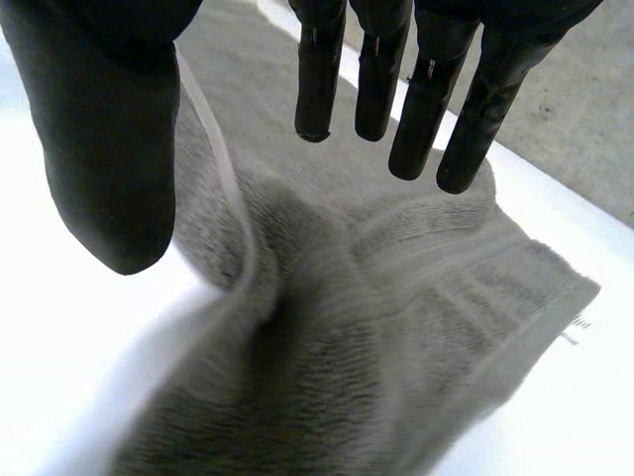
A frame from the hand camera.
true distance the spot at [511, 204] to the small white tag at [580, 328] (metres) = 0.188
camera depth of the small white tag at [580, 328] (metres) = 0.320
the spot at [511, 204] to the spot at [594, 364] depth separation (metres) = 0.175
the spot at [619, 329] camera range (metres) = 0.339
the spot at [600, 252] camera range (metres) = 0.459
farthest of the spot at [581, 334] and the spot at [633, 264] = spot at [633, 264]
distance camera to the spot at [604, 305] (metres) = 0.362
